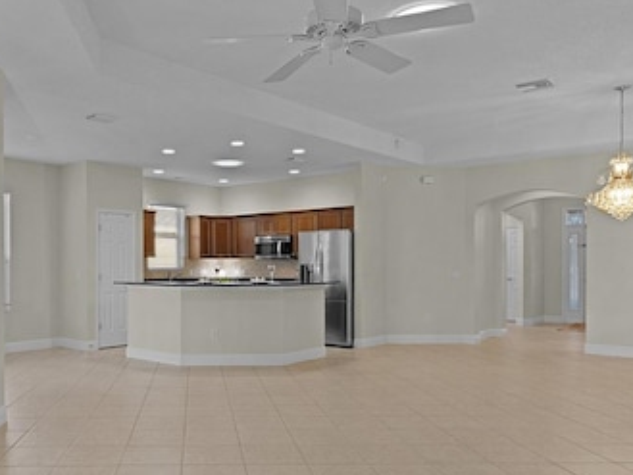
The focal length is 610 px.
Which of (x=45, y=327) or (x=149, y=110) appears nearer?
(x=149, y=110)

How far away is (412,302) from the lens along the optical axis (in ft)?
32.6

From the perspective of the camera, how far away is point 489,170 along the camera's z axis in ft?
32.9

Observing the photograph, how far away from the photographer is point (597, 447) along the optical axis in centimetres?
443

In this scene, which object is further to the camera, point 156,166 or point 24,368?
point 156,166

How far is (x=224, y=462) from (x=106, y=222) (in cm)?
585

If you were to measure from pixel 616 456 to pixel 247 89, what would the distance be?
4.48 m

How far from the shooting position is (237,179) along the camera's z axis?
10.9m

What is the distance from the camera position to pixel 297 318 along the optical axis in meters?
7.81

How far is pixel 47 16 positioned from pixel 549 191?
26.1 feet

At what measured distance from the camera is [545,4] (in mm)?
4692

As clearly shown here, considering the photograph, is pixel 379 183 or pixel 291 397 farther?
pixel 379 183

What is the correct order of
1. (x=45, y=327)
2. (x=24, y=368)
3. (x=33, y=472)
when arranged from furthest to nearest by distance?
(x=45, y=327), (x=24, y=368), (x=33, y=472)

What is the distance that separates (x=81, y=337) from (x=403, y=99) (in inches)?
213

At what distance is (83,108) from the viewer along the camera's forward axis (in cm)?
575

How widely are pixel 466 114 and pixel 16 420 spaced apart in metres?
6.05

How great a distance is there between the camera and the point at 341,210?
10188mm

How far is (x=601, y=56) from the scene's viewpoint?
5.88 meters

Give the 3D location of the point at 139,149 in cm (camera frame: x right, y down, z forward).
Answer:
(-233, -116, 780)

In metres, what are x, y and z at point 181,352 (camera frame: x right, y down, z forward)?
(-1.65, 1.41, 7.17)

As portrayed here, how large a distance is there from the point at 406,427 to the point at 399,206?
5577mm

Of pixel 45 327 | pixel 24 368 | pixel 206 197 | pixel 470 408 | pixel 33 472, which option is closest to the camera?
pixel 33 472

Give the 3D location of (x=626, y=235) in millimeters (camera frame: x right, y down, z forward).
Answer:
(4052, 10, 8925)
